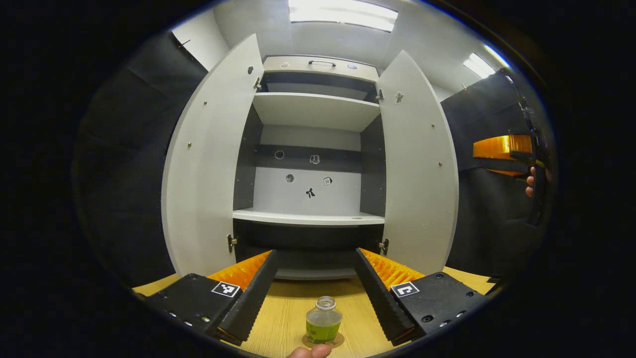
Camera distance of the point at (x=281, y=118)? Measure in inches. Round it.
24 inches
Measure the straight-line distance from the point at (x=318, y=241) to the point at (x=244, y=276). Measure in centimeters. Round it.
61 centimeters
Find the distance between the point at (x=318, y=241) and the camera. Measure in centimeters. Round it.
66 centimeters
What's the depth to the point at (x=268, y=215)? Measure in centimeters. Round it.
45 centimeters
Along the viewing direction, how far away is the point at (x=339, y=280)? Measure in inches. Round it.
22 inches
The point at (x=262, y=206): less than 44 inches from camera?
Yes
